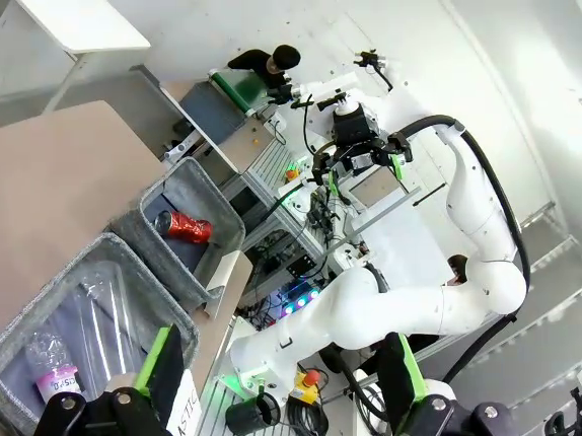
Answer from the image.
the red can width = 5.5 cm.
